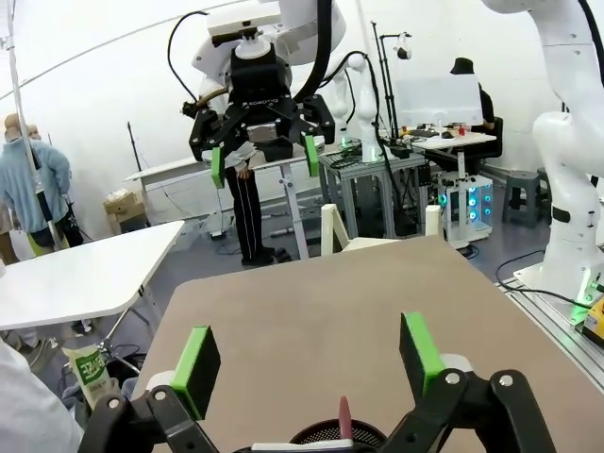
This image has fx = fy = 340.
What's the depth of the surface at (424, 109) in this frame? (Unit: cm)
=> 233.6 cm
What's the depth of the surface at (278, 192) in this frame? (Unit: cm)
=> 408.3 cm
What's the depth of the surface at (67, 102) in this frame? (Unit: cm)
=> 326.1 cm
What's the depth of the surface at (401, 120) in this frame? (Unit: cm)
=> 250.5 cm
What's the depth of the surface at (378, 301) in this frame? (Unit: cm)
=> 55.5 cm
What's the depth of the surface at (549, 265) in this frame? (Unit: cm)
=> 61.5 cm
